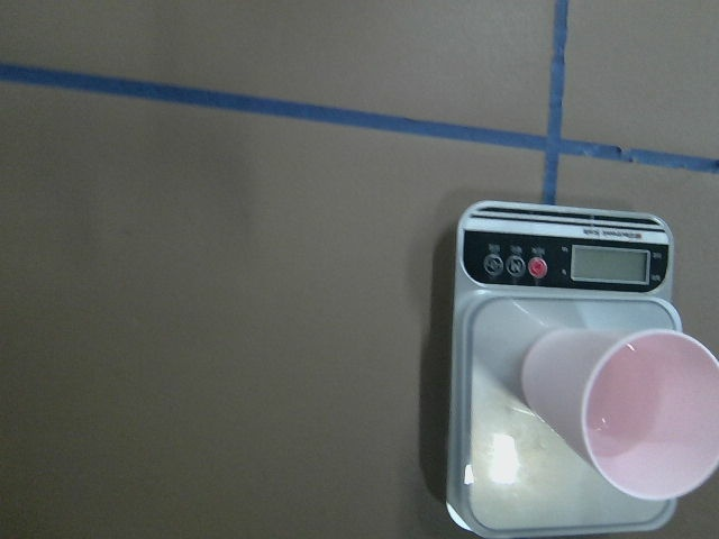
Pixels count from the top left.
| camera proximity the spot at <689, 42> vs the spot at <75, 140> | the spot at <75, 140> |
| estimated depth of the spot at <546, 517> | 0.323 m |
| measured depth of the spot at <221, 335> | 0.323 m |
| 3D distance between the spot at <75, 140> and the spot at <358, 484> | 0.274 m |
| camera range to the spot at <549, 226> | 0.333 m |
